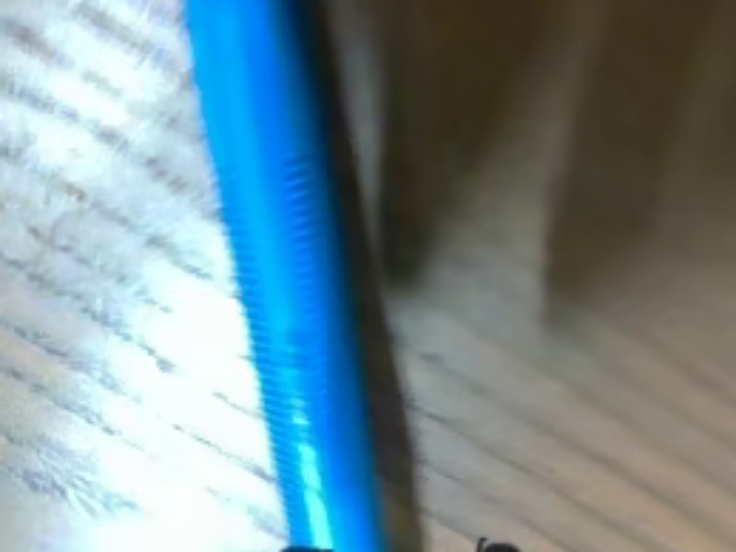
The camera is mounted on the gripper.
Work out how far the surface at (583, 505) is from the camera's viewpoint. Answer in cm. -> About 12.9 centimetres
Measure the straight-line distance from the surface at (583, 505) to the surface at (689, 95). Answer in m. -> About 0.060 metres
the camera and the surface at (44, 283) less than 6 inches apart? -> Yes
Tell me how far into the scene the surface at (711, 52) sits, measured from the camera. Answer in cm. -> About 9.5 centimetres
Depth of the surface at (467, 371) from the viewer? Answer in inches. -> About 4.6 inches
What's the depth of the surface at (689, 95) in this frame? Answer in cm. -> About 9.8 centimetres
